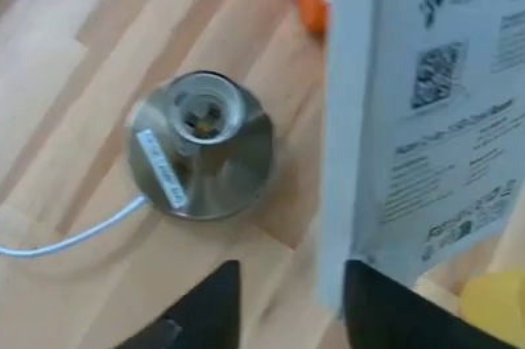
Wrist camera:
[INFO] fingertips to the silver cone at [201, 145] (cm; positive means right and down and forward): -4.1, -1.2, 11.9
